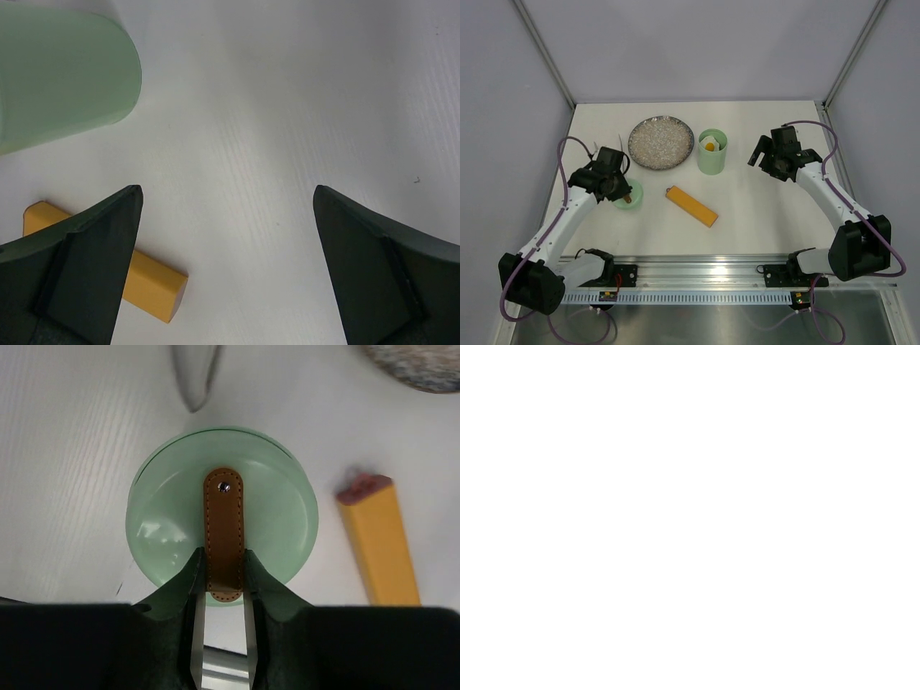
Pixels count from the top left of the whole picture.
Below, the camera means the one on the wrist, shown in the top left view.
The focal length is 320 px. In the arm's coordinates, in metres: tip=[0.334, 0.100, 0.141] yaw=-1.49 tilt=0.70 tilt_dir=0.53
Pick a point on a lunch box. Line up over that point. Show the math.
Lunch box: at (46, 74)
Spot straight below the gripper: (282, 139)
Error right in the picture ~ -0.131 m
Error up in the picture ~ 0.054 m
Picture right, in the arm's axes = (cos(yaw), sin(yaw)) = (cos(-1.49), sin(-1.49)) = (0.081, -0.997)
Picture up, in the arm's axes = (-sin(yaw), cos(yaw)) = (0.997, 0.081)
Move = error right * picture right + error up * picture up = -0.131 * (0.081, -0.997) + 0.054 * (0.997, 0.081) = (0.043, 0.135) m
Goal = tip + move = (0.334, 0.100) + (0.043, 0.135) = (0.377, 0.235) m
Length of the move = sqrt(0.043**2 + 0.135**2) = 0.142 m
Lined up to begin with (within 0.02 m)? 0.142 >= 0.02, so no
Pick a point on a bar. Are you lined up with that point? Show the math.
Bar: at (141, 277)
Spot straight below the gripper: (282, 139)
Error right in the picture ~ -0.136 m
Error up in the picture ~ -0.150 m
Picture right, in the arm's axes = (cos(yaw), sin(yaw)) = (cos(-1.49), sin(-1.49)) = (0.081, -0.997)
Picture up, in the arm's axes = (-sin(yaw), cos(yaw)) = (0.997, 0.081)
Move = error right * picture right + error up * picture up = -0.136 * (0.081, -0.997) + (-0.150) * (0.997, 0.081) = (-0.161, 0.123) m
Goal = tip + move = (0.334, 0.100) + (-0.161, 0.123) = (0.173, 0.223) m
Length of the move = sqrt((-0.161)**2 + 0.123**2) = 0.203 m
Lined up (within 0.02 m)? 0.203 >= 0.02, so no
